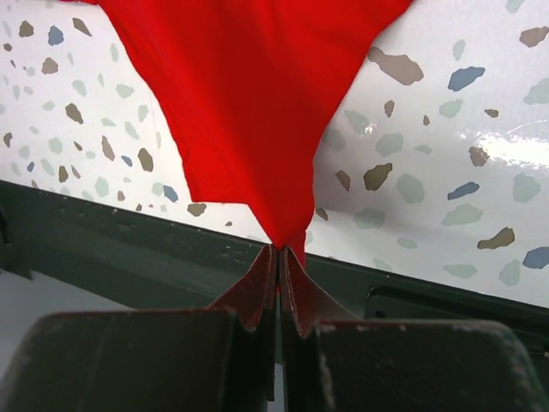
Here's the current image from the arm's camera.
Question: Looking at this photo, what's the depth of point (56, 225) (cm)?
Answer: 34.7 cm.

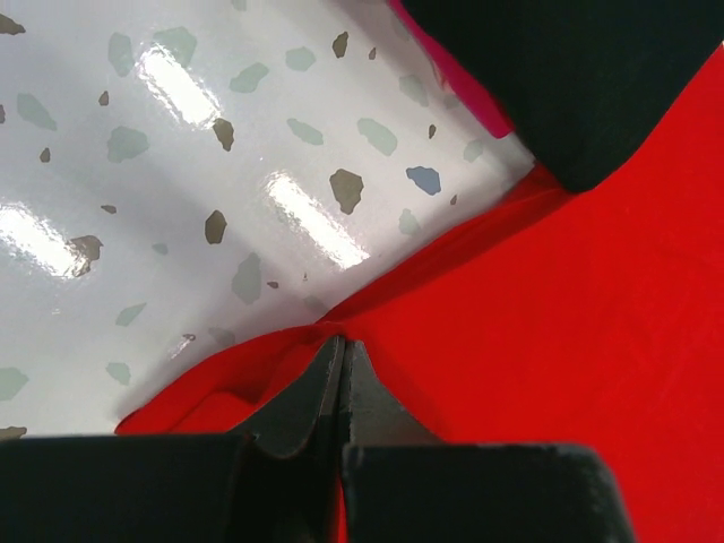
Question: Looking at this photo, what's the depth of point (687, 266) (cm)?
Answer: 27.7 cm.

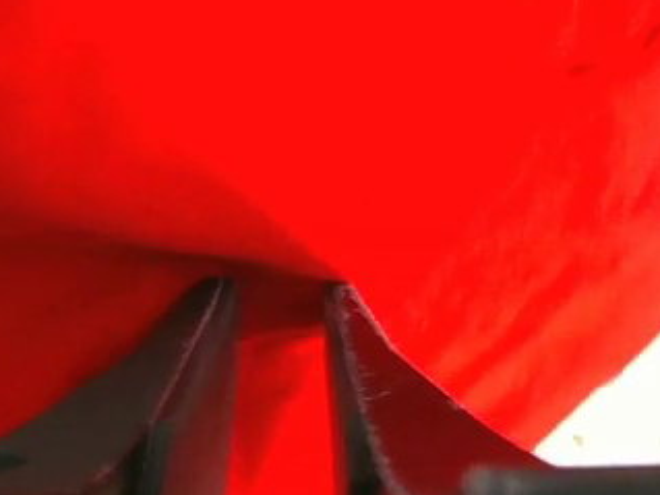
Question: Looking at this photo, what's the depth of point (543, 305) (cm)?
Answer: 20.9 cm.

